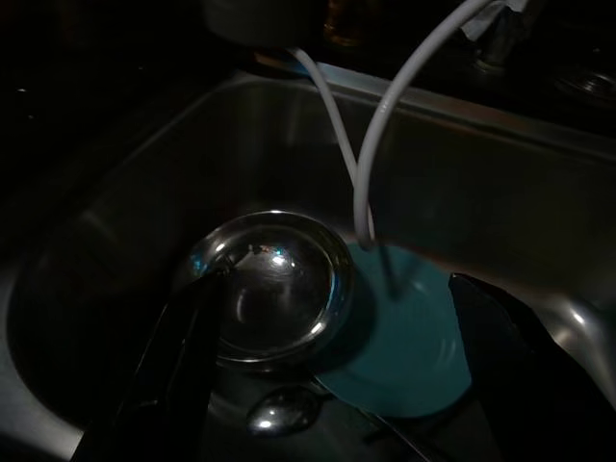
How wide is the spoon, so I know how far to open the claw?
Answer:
4.3 centimeters
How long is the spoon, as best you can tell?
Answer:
7.4 centimeters
